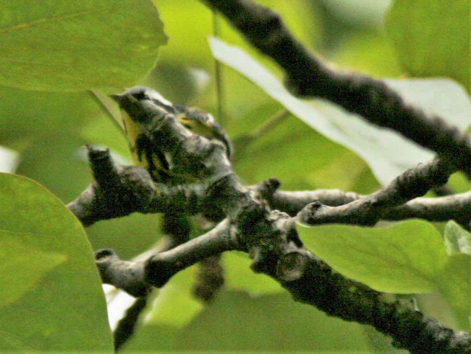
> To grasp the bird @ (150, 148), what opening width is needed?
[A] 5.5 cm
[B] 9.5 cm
A
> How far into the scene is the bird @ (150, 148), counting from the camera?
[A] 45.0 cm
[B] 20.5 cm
A
